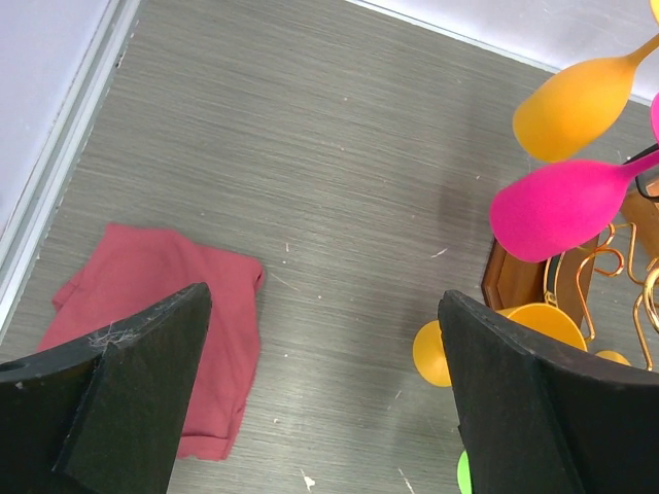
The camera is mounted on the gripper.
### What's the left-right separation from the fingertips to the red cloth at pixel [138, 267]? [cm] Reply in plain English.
Around 18.7 cm left.

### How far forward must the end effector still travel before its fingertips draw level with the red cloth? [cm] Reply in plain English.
Approximately 15.4 cm.

